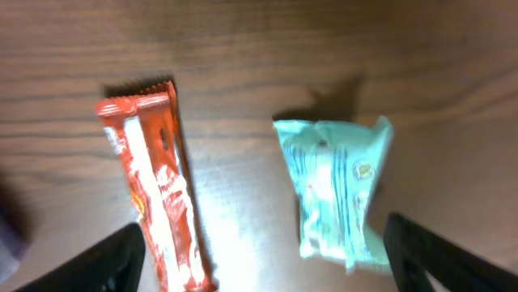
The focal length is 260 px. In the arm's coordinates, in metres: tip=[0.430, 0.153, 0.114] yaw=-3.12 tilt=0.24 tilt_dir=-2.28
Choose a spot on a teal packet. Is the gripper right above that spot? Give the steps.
Teal packet: pixel (333, 150)
Going straight down, the gripper lands at: (233, 150)
Offset right in the picture ≈ 0.062 m
Offset up in the picture ≈ 0.012 m
Picture right, in the arm's axes = (cos(yaw), sin(yaw)) = (cos(-3.12), sin(-3.12)) = (-1.000, -0.022)
Picture up, in the arm's axes = (-sin(yaw), cos(yaw)) = (0.022, -1.000)
Move = offset right * picture right + offset up * picture up = 0.062 * (-1.000, -0.022) + 0.012 * (0.022, -1.000) = (-0.062, -0.013) m
New position = tip + move = (0.430, 0.153) + (-0.062, -0.013) = (0.368, 0.140) m
Distance to move = sqrt((-0.062)^2 + (-0.013)^2) = 0.063 m
Lined up (within 0.02 m)? 0.063 >= 0.02, so no
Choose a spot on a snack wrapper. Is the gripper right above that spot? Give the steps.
Snack wrapper: pixel (139, 118)
Going straight down, the gripper lands at: (233, 150)
Offset right in the picture ≈ -0.066 m
Offset up in the picture ≈ 0.029 m
Picture right, in the arm's axes = (cos(yaw), sin(yaw)) = (cos(-3.12), sin(-3.12)) = (-1.000, -0.022)
Picture up, in the arm's axes = (-sin(yaw), cos(yaw)) = (0.022, -1.000)
Move = offset right * picture right + offset up * picture up = -0.066 * (-1.000, -0.022) + 0.029 * (0.022, -1.000) = (0.067, -0.028) m
New position = tip + move = (0.430, 0.153) + (0.067, -0.028) = (0.497, 0.125) m
Distance to move = sqrt(0.067^2 + (-0.028)^2) = 0.073 m
Lined up (within 0.02 m)? 0.073 >= 0.02, so no
